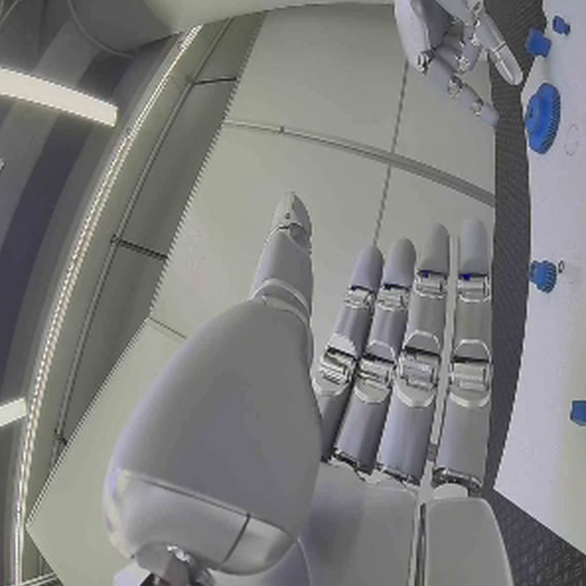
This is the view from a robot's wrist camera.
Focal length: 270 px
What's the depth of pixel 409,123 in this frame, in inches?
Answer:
39.6 inches
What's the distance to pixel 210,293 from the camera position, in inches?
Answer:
42.9 inches
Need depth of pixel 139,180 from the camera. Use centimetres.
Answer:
184.5 centimetres
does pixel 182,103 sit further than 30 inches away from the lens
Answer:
yes
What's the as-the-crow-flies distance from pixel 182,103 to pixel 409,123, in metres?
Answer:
1.758 metres
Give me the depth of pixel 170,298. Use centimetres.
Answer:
113.8 centimetres
